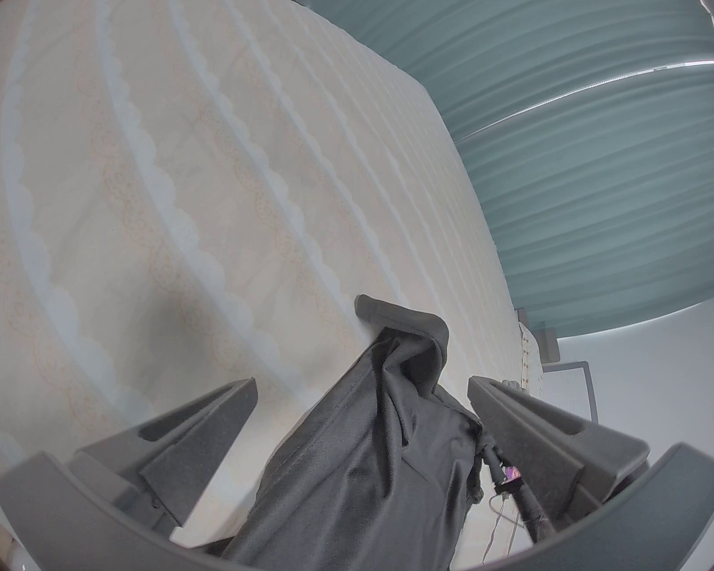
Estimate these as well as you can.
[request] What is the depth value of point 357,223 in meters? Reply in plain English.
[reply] 0.228 m, roughly.
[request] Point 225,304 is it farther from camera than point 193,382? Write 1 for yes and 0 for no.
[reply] 1
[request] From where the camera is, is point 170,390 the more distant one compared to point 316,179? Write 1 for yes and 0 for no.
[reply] 0
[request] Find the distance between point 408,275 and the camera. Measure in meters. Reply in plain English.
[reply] Maybe 0.284 m.
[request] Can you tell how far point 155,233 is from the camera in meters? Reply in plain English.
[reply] 0.098 m.
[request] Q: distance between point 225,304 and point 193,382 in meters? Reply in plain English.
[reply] About 0.047 m.
